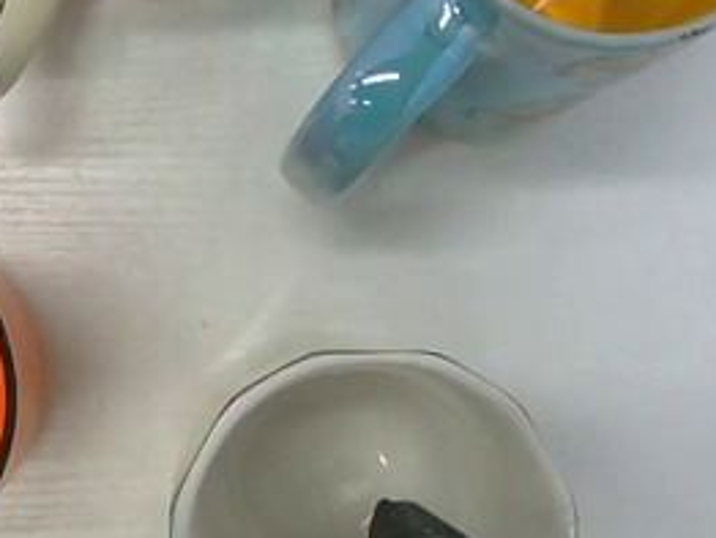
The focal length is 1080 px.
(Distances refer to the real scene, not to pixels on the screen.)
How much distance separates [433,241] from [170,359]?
8.7 centimetres

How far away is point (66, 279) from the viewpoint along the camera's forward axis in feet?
1.04

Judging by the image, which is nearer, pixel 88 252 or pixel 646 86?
pixel 88 252

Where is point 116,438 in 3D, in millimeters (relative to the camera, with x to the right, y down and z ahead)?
(-73, 51, 318)

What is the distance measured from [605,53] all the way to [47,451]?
191 millimetres

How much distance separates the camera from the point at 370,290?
0.33 m

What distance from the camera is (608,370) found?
345mm

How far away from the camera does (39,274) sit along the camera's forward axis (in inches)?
12.43

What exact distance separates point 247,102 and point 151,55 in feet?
0.10

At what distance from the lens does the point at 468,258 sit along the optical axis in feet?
1.11

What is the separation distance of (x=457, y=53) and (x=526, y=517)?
10.0 cm

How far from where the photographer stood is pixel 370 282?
13.13 inches

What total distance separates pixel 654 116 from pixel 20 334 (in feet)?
0.66

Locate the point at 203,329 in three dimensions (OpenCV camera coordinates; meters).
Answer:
(-0.047, 0.018, 0.324)

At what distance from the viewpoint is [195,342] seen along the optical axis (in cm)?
32.3

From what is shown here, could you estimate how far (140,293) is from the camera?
321mm

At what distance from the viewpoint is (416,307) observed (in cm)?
33.6

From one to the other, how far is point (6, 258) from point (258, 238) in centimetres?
7.6

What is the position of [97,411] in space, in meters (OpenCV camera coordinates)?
(-0.079, 0.043, 0.317)
